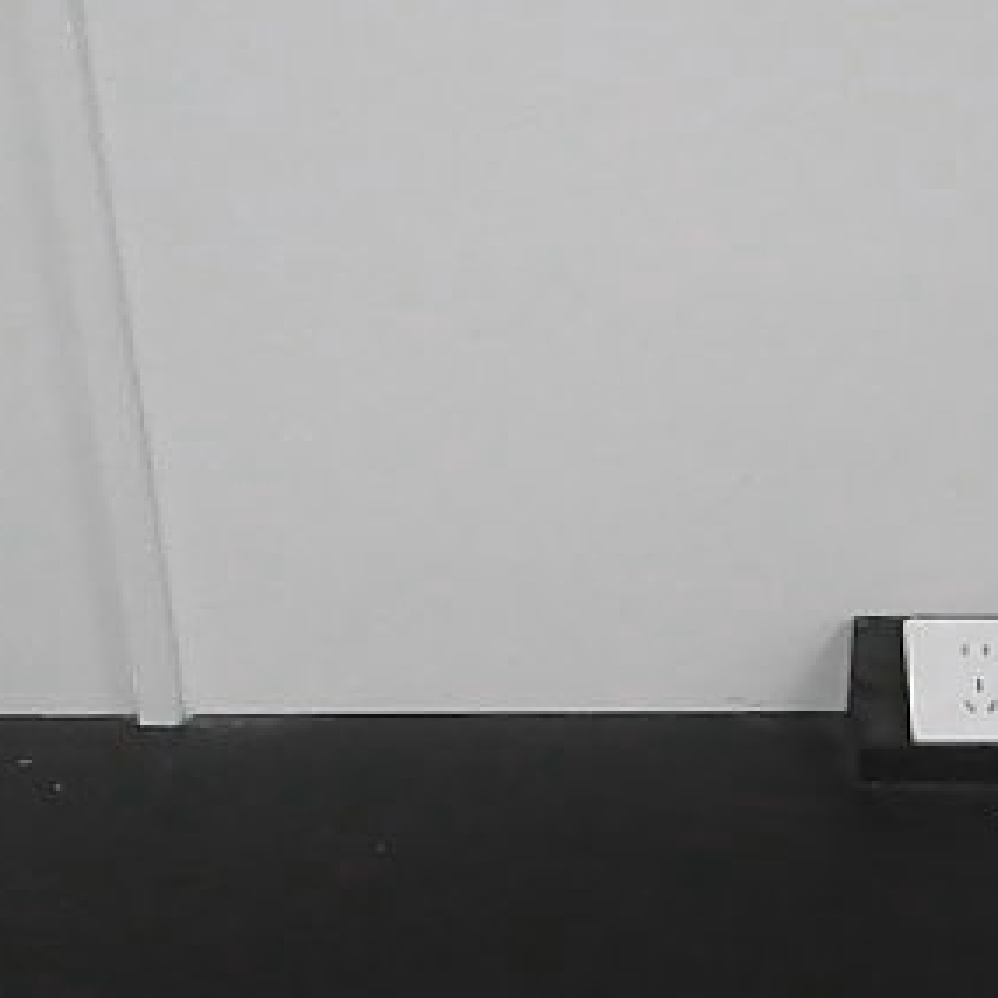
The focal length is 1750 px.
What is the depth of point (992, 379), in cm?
101.3
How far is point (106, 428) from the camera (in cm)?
101.5
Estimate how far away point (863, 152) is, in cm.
96.2
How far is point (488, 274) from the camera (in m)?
0.984
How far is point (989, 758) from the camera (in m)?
1.011
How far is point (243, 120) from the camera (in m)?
0.954
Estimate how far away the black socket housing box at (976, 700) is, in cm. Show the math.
Actual size: about 10.8 cm
Edges: (976, 614), (976, 786)
Apparent size = 786 - 614 = 172 px
Distance = focal length * actual size / apparent size = 1750 * 10.8 / 172 = 109.9 cm
